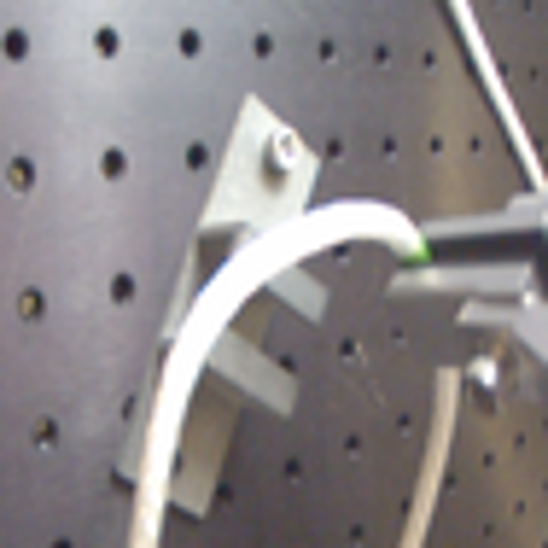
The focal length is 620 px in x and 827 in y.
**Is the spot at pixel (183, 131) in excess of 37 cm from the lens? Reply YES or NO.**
NO.

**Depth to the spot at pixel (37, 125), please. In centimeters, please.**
About 14 cm.

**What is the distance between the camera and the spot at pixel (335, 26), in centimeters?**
About 19 cm.

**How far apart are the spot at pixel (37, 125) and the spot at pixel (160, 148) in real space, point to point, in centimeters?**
About 3 cm.

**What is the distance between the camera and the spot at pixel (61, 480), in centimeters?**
About 14 cm.

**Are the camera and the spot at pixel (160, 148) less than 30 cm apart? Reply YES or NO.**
YES.

